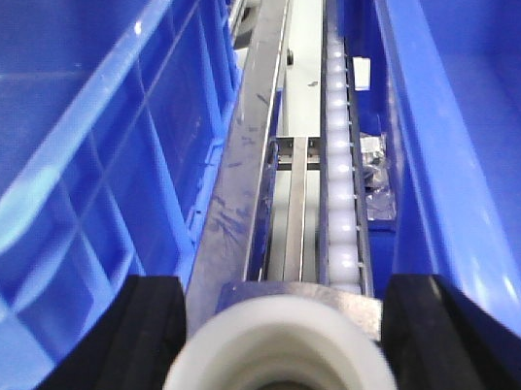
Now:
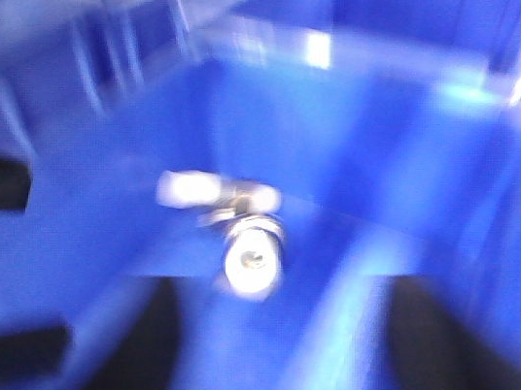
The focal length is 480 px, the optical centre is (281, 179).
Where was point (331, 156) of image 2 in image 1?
[63, 8]
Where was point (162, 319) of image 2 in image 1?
on the gripper
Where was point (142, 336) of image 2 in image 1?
on the gripper
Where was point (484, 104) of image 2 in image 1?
out of view
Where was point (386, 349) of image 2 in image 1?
on the gripper
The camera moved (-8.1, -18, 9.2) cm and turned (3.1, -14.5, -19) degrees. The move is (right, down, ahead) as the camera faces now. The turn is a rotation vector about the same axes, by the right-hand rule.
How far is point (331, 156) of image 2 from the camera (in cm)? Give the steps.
Same point in image 1: (63, 8)
Lens distortion: small
Corrected for the turn = (63, 8) rotated by (-3.1, 14.5, 19) degrees = (254, 9)
Parallax in y = 9 - 156 = -147 px
Pixels from centre = 9 - 179 = -170 px
Depth = (focal length * move down - pixels from centre * move ahead) / parallax = (480 * (-18) - (-170) * 9.2) / (-147) = (-8640 - (-1564)) / (-147) = -7076 / (-147) = 48.1 cm
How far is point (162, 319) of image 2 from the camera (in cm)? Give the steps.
Same point in image 1: it moves with the camera, so can't triangulate
Depth: about 9.9 cm
